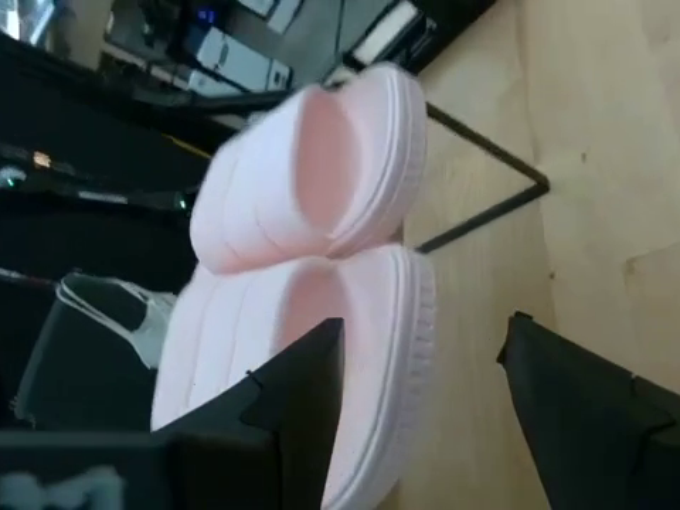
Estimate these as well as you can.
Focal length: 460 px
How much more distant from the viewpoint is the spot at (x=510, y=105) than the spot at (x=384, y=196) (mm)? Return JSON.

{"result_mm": 194}

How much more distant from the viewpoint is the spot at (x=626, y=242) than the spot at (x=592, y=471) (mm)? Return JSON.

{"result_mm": 189}

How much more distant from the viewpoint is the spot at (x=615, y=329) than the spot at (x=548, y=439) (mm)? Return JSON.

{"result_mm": 167}

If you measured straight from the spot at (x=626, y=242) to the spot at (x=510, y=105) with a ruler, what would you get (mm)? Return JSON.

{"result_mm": 176}

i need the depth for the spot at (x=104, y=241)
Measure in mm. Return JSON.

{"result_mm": 2264}

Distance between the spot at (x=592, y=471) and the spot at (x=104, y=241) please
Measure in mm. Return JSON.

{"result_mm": 2479}

